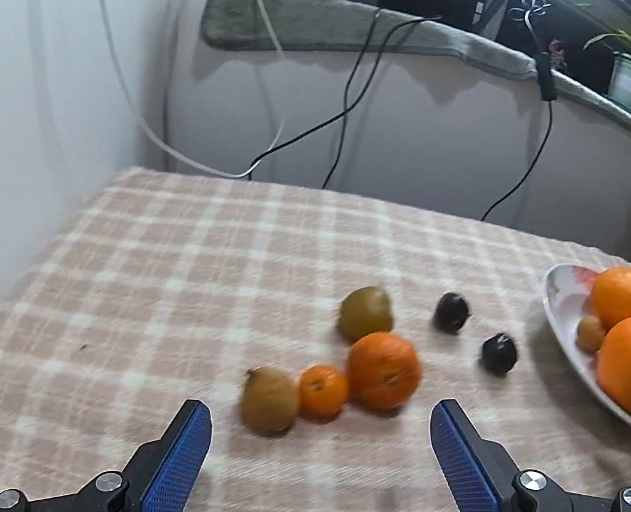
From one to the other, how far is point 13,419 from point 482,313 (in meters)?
0.307

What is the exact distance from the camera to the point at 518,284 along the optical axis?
0.980 feet

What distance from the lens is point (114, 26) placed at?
278mm

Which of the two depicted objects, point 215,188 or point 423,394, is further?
point 215,188

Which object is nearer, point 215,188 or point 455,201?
point 215,188

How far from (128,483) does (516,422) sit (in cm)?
20.2

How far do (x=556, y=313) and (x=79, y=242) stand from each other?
364 mm

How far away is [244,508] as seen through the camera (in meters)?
0.128

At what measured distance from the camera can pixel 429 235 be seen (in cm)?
33.3

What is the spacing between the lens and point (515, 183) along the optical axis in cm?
51.9

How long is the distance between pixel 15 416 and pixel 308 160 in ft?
1.512

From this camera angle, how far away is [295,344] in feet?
0.686

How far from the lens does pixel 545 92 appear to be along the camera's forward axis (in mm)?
403

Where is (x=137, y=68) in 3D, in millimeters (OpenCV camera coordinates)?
(-198, -219, 357)

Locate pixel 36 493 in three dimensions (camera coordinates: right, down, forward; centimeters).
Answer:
(-12.4, 9.8, 10.7)

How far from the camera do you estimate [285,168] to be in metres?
0.526

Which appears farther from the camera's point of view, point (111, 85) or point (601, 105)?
point (601, 105)
